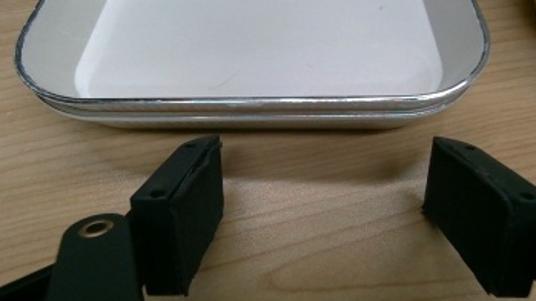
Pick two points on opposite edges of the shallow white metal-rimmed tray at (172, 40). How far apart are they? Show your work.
Physical span ≈ 15.0 cm
Opposite edges: (19, 41), (487, 41)
Span in pixels = 487 - 19 = 468 px
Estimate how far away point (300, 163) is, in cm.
11.2
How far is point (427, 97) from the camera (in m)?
0.093
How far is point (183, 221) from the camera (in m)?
0.066
